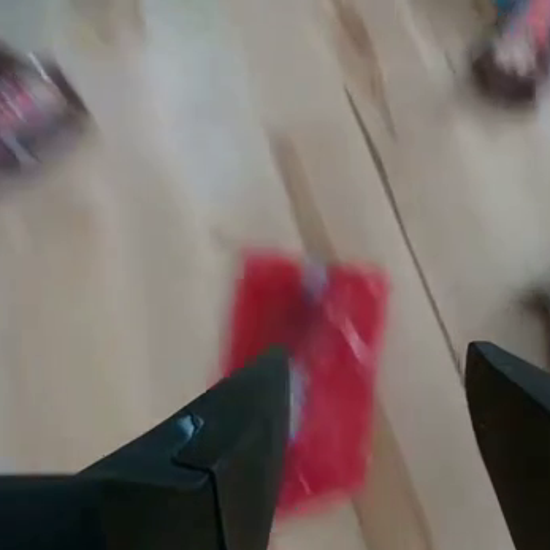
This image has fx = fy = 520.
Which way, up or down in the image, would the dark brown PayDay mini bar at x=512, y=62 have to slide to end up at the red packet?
down

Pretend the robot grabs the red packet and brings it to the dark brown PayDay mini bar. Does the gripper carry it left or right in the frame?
right

